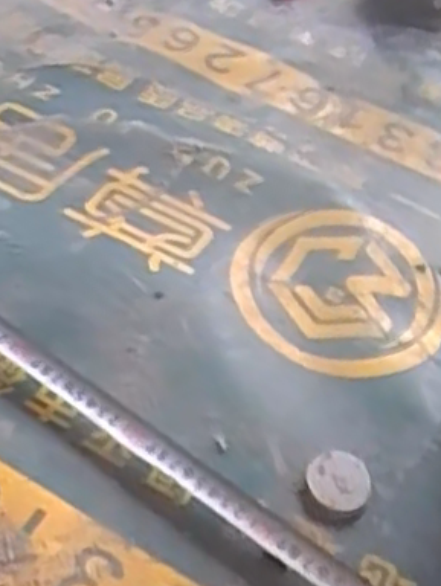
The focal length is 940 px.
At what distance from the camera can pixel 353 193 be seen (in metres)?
0.799

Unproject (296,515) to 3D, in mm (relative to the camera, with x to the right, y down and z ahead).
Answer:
(47, 137, 601)

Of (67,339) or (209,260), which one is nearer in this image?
(67,339)

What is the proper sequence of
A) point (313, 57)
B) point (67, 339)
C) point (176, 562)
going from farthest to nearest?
point (313, 57)
point (67, 339)
point (176, 562)

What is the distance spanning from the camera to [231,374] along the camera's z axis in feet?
2.171

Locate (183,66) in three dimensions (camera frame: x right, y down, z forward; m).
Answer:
(-0.035, -0.215, 0.877)

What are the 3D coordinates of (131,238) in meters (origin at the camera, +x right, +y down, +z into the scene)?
(-0.069, -0.043, 0.733)

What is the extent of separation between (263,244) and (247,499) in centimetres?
22.3

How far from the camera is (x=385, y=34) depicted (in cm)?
95.0

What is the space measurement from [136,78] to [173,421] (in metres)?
0.372

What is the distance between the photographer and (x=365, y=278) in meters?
0.724

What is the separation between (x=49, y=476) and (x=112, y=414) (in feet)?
0.184

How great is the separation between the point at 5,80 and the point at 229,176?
0.230 m

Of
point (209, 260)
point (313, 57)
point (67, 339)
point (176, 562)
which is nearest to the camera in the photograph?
point (176, 562)

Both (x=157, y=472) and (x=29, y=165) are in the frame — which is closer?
(x=157, y=472)

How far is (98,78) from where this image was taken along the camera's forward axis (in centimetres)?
85.7

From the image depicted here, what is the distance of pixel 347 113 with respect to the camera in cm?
87.0

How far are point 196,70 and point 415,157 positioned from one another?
0.221 m

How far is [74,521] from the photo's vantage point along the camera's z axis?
584mm

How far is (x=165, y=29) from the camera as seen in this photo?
89.5 centimetres

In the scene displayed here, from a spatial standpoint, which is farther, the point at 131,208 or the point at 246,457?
the point at 131,208

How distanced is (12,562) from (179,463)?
4.57 inches

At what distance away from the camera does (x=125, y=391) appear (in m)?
0.638
